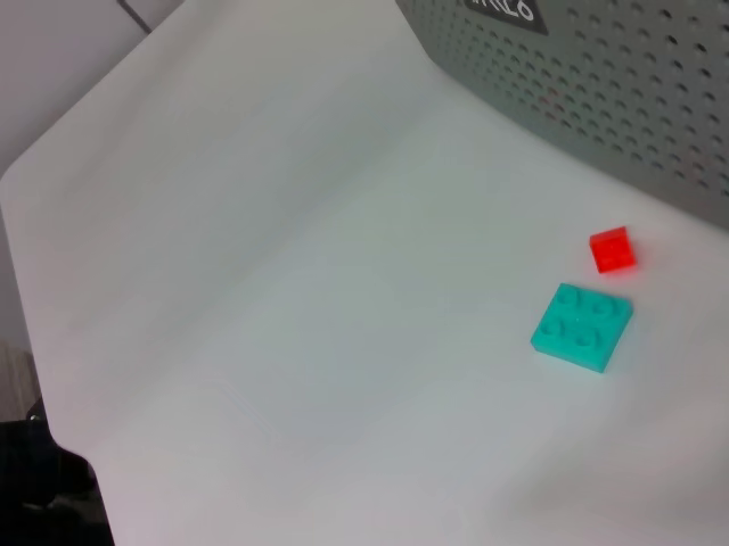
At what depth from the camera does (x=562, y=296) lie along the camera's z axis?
0.988 ft

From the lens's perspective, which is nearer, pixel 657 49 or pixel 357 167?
pixel 657 49

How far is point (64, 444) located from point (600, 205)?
349mm

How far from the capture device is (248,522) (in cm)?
33.6

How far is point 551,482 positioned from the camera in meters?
0.27

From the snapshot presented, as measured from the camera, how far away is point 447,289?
1.139ft

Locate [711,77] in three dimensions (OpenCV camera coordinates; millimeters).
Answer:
(103, -60, 212)

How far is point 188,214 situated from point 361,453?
0.830 feet

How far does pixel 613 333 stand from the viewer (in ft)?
0.93

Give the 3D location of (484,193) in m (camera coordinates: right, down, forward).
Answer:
(0.060, -0.044, 0.367)

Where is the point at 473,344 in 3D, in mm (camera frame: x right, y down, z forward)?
(47, 32, 323)

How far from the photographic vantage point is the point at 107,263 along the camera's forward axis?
1.710 ft

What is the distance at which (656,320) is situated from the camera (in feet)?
0.94

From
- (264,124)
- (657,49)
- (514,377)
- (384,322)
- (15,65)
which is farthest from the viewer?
(15,65)

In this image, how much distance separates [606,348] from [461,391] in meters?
0.07

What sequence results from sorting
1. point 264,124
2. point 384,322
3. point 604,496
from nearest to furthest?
point 604,496 < point 384,322 < point 264,124

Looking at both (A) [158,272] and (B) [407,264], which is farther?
(A) [158,272]

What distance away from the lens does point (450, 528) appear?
285 millimetres

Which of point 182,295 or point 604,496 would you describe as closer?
point 604,496

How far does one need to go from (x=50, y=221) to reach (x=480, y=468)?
46.8 centimetres

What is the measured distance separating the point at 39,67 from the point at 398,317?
0.53m

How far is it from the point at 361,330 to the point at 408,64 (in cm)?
19.7

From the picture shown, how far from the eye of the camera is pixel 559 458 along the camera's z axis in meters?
0.28
